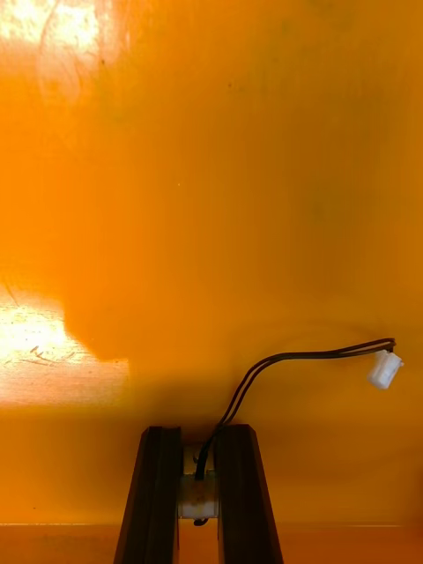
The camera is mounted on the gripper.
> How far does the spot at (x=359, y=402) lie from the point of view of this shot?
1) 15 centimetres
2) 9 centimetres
2) 9 centimetres
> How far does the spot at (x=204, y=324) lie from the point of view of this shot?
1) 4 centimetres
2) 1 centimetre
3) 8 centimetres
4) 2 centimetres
3) 8 centimetres
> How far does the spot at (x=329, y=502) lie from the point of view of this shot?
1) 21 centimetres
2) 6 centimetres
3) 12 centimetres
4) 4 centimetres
3) 12 centimetres
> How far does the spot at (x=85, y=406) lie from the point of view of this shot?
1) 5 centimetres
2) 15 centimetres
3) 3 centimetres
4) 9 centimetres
4) 9 centimetres
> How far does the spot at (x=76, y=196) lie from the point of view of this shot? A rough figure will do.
7 centimetres
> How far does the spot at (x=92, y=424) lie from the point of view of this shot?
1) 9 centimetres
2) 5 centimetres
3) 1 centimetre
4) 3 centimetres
1) 9 centimetres
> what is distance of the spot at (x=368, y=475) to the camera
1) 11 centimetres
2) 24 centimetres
1) 11 centimetres
